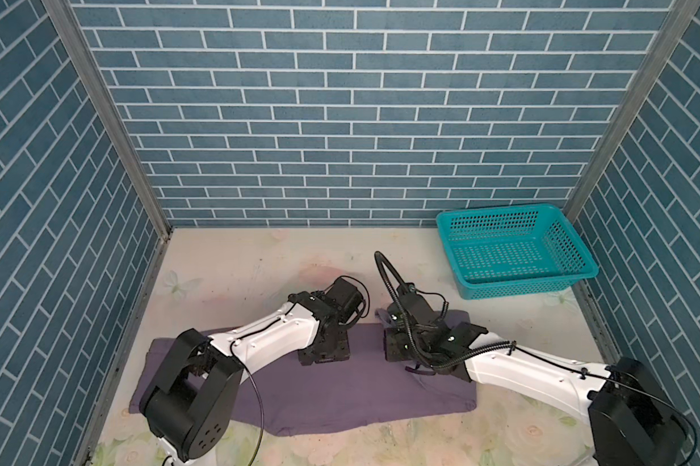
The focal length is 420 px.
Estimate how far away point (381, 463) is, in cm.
82.5
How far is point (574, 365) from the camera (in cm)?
51.6
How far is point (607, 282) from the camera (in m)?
1.068
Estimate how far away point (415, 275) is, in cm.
114.4
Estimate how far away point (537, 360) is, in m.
0.540
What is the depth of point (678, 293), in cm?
84.0
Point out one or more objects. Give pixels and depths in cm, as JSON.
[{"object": "teal plastic basket", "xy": [495, 263], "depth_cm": 115.9}]
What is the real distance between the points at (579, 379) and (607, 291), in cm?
70.0
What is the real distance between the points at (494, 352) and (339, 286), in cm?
29.5
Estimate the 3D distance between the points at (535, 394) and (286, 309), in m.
0.362
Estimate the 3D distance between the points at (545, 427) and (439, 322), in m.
0.410
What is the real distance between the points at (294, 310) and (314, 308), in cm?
3.6
